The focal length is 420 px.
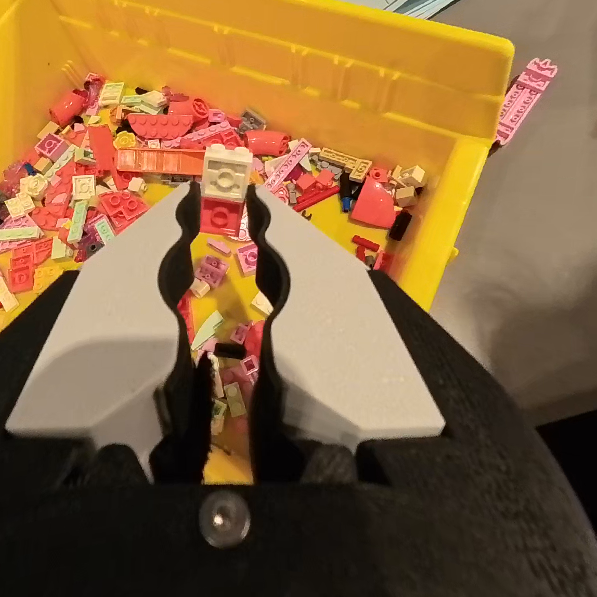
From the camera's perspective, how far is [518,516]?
65 millimetres

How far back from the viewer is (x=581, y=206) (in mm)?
263

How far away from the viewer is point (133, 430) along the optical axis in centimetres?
6.6

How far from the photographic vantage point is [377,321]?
0.289 ft

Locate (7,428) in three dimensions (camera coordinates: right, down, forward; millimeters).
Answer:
(-45, 19, 61)

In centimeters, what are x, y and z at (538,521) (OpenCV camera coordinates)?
(2.9, 2.7, 6.5)

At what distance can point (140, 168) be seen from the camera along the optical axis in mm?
247

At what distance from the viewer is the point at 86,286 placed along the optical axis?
0.09 m

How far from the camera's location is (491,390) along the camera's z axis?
0.261ft

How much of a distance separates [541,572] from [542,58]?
1.068 ft

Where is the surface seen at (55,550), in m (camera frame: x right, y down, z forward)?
(-0.028, 0.028, 0.048)

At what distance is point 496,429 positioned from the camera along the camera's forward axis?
7.4 cm

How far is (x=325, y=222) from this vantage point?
0.843ft
